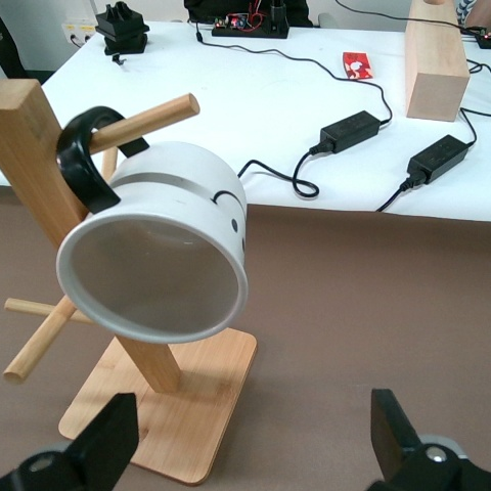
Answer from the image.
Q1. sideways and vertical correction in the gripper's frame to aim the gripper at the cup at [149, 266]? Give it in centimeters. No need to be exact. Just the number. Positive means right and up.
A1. -7, 4

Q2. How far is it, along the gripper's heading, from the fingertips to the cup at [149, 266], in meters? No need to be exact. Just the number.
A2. 0.08

